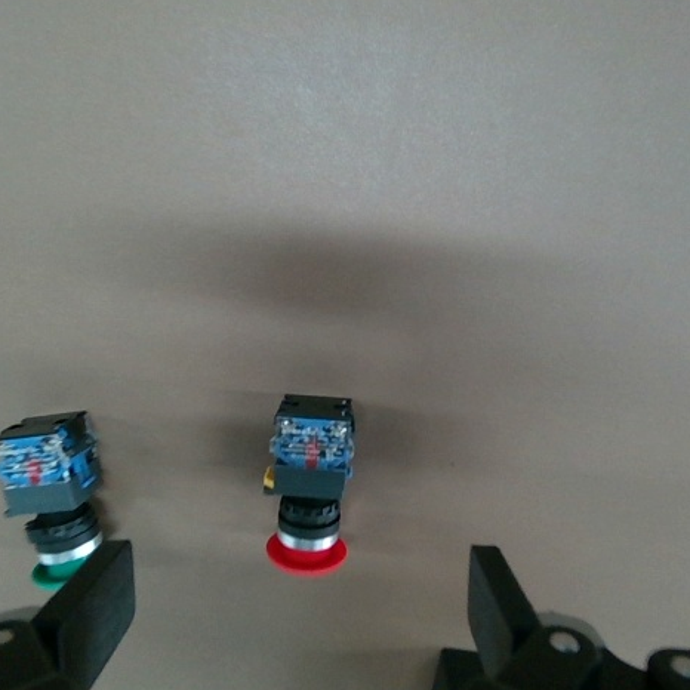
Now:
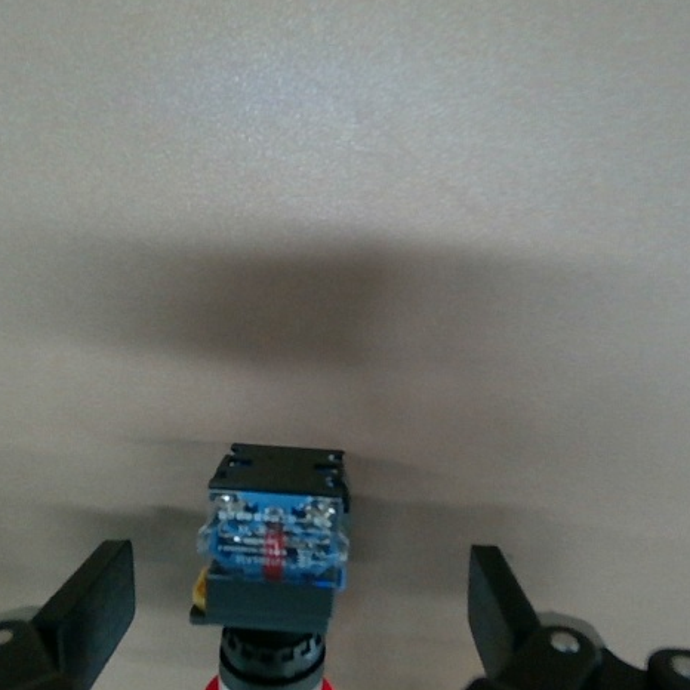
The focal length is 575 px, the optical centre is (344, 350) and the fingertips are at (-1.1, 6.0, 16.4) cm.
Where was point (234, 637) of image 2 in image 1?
[288, 503]
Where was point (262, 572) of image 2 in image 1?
[305, 463]
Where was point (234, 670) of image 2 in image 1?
[287, 521]
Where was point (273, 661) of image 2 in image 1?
[310, 515]
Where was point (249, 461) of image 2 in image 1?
[296, 403]
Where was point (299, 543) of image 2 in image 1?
[327, 447]
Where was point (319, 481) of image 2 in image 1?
[337, 413]
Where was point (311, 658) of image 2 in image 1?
[332, 515]
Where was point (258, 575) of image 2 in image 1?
[303, 465]
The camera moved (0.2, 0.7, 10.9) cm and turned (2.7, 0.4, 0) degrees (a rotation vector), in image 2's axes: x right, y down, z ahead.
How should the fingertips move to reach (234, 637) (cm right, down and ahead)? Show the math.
Same point in image 1: (288, 503)
Lens distortion: small
Without the rotation = (288, 503) rotated by (-2.7, -0.4, 0) degrees = (283, 533)
Parallax in y = 533 - 637 = -104 px
Pixels from centre = 533 - 350 = 183 px
Depth = (focal length × move down - pixels from centre × move ahead) / parallax = (575 × 0.7 - 183 × 10.9) / (-104) = (402.5 - 1994.7) / (-104) = -1592.2 / (-104) = 15.3 cm
Right of the camera = (x - centre x) × depth / focal length = (234 - 344) × 15.3 / 575 = -2.9 cm
Down from the camera = (y - centre y) × depth / focal length = (637 - 350) × 15.3 / 575 = 7.6 cm
Offset = (right, down, depth) - fingertips = (-2.9, 7.6, 15.3) - (-1.1, 6.0, 16.4) = (-1.8, 1.6, -1.1) cm
If I closed now, would that point be between the fingertips? maybe
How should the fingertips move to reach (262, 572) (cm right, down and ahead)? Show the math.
Same point in image 1: (305, 463)
Lens distortion: small
Without the rotation = (305, 463) rotated by (-2.7, -0.4, 0) degrees = (301, 491)
Parallax in y = 491 - 572 = -81 px
Pixels from centre = 491 - 350 = 141 px
Depth = (focal length × move down - pixels from centre × move ahead) / parallax = (575 × 0.7 - 141 × 10.9) / (-81) = (402.5 - 1536.9) / (-81) = -1134.4 / (-81) = 14.0 cm
Right of the camera = (x - centre x) × depth / focal length = (262 - 344) × 14.0 / 575 = -2.0 cm
Down from the camera = (y - centre y) × depth / focal length = (572 - 350) × 14.0 / 575 = 5.4 cm
Offset = (right, down, depth) - fingertips = (-2.0, 5.4, 14.0) - (-1.1, 6.0, 16.4) = (-0.9, -0.6, -2.4) cm
If I closed now, would that point be between the fingertips? yes
